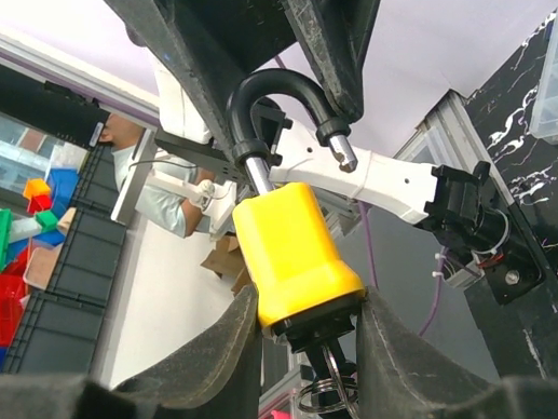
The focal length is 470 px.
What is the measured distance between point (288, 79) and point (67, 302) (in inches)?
96.12

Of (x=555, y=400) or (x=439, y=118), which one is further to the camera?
(x=439, y=118)

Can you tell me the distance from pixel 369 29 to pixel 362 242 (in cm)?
75.4

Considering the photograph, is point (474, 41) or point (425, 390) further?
point (474, 41)

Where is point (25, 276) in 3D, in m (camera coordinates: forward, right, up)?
(2.289, -1.190, -0.321)

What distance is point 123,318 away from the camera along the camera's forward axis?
2.428 metres

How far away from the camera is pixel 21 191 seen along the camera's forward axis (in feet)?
9.455

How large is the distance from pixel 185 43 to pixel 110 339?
94.32 inches

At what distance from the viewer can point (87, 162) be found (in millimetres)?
3007

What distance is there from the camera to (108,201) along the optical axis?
2873 mm

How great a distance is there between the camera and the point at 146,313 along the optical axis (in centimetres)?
251.3

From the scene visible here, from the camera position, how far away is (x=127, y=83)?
2.609 feet

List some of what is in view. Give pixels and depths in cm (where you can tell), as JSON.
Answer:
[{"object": "black shackle", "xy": [275, 91]}, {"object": "yellow padlock", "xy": [295, 253], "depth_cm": 11.8}]

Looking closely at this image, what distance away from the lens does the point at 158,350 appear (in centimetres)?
240.8

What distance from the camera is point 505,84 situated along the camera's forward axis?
2.346 feet

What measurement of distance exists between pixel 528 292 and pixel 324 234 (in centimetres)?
52.7

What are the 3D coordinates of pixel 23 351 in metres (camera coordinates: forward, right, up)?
(2.058, -1.089, -0.609)

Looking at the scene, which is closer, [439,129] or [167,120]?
[167,120]
